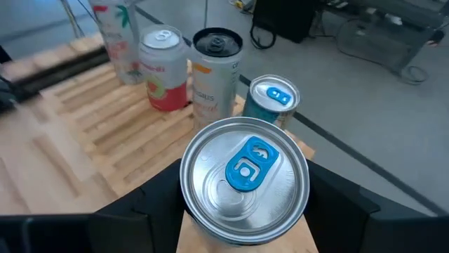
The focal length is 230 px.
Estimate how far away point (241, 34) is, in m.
2.424
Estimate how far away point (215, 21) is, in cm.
255.0
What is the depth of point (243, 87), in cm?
191.2
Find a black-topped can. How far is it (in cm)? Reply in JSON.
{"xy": [217, 45], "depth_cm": 24.0}
